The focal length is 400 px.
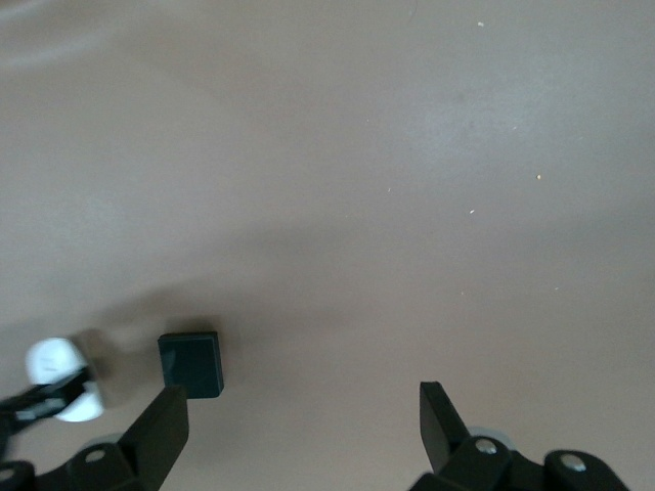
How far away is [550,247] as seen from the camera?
460mm

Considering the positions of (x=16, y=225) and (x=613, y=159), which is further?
(x=16, y=225)

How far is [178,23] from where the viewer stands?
444 millimetres

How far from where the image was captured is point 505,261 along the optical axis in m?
0.466

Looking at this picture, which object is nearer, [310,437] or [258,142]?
[258,142]

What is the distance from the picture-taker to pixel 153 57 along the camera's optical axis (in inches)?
17.81

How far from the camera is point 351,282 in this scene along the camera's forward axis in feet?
1.578

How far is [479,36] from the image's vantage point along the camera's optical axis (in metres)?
0.427

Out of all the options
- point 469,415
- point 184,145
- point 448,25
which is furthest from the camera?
point 469,415

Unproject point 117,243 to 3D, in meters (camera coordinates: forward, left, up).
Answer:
(0.491, 0.266, 0.004)

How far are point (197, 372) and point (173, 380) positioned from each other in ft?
0.106

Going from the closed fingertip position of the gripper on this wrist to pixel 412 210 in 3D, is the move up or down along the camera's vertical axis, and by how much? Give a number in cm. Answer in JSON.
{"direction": "up", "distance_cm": 10.3}

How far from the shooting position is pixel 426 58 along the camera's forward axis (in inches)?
17.10

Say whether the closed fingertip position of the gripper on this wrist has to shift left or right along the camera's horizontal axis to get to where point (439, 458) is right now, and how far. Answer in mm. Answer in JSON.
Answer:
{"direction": "right", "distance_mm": 45}

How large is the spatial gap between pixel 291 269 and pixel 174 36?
0.983 feet

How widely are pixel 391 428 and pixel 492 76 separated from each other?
44.0cm

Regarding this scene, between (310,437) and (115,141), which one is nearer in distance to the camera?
(115,141)

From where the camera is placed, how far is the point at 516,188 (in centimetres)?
45.1

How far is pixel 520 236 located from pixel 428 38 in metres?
0.247

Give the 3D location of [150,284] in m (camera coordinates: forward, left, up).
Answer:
(0.497, 0.226, -0.048)

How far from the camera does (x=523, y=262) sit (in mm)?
464

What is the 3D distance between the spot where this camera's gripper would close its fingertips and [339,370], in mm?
351

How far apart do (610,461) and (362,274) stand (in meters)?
0.395

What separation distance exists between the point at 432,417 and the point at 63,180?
1.715 ft

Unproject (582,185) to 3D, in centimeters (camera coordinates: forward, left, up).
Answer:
(44.6, -28.7, 7.0)

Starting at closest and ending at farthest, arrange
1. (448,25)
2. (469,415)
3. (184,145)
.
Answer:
(448,25)
(184,145)
(469,415)

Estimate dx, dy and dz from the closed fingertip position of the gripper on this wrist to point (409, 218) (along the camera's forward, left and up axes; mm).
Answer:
(300, -104, 93)
